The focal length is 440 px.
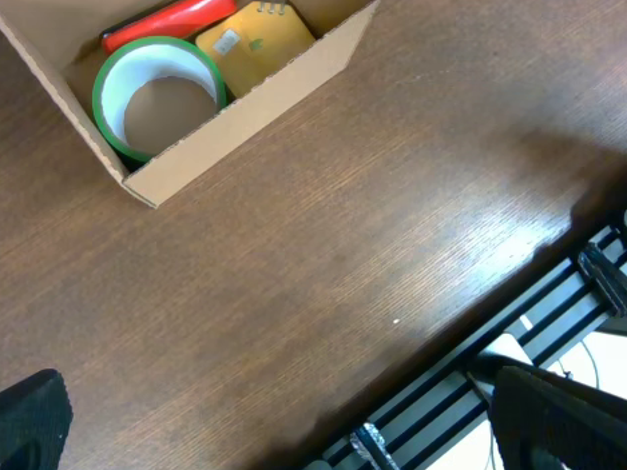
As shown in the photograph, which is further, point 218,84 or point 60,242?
point 60,242

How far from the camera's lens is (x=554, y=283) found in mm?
361

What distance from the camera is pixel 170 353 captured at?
32.7 cm

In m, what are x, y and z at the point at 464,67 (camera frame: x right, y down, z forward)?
(0.129, -0.144, 0.380)

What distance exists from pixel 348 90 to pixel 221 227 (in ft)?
0.507

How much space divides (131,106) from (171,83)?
36mm

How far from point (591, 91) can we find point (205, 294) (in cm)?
37.8

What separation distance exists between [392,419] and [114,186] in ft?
0.918

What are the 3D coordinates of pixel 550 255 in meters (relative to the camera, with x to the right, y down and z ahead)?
(0.201, 0.018, 0.382)

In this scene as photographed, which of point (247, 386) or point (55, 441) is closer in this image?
point (55, 441)

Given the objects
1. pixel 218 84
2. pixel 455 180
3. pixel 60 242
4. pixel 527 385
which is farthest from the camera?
pixel 455 180

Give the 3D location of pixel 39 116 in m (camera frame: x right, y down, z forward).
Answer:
(-0.213, -0.092, 0.322)

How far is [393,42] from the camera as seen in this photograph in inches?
14.61

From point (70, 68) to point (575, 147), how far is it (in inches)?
16.82

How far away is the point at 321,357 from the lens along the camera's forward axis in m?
0.346

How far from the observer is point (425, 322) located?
36.1cm

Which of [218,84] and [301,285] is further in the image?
[301,285]

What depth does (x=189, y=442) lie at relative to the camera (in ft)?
1.068

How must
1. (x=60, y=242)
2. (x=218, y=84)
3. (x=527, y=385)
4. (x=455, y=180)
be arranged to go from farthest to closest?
(x=455, y=180)
(x=60, y=242)
(x=218, y=84)
(x=527, y=385)

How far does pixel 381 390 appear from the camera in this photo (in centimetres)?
35.2

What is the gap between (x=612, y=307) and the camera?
363 mm

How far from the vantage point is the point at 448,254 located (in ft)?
1.205

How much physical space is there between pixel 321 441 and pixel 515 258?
0.220 metres
